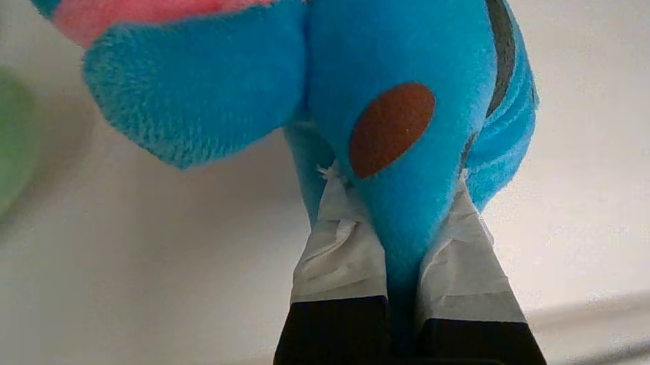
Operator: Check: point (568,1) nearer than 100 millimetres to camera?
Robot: nope
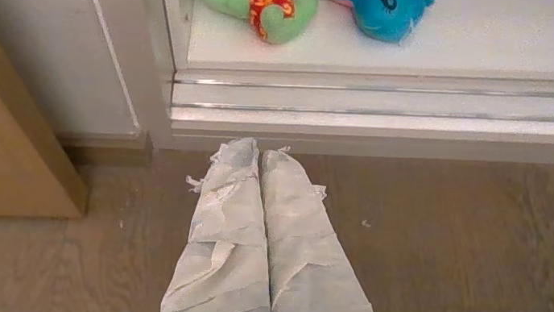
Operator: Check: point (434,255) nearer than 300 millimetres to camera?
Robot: nope
